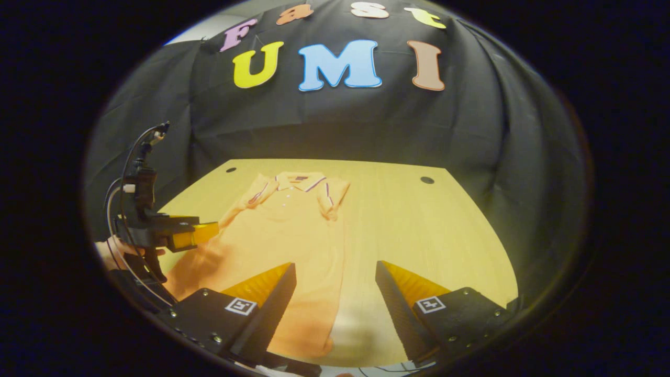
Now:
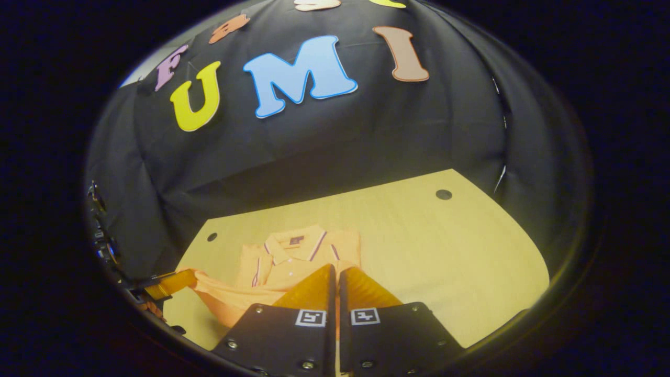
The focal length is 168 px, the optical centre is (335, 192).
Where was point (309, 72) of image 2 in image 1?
[347, 65]
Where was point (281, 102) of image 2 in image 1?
[321, 83]
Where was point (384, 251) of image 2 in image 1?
[361, 197]
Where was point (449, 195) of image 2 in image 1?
[431, 181]
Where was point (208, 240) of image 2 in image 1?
[227, 171]
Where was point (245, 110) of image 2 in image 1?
[291, 82]
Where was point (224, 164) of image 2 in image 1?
[263, 118]
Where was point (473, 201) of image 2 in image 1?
[451, 190]
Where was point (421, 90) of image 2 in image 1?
[435, 98]
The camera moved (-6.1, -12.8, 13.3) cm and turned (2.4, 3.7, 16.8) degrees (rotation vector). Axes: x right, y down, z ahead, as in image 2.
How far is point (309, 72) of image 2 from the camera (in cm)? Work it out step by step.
In image 1: (347, 65)
Lens distortion: too large to triangulate
Estimated depth: about 38.2 cm
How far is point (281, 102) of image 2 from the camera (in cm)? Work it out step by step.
In image 1: (321, 83)
Lens distortion: too large to triangulate
Estimated depth: about 43.3 cm
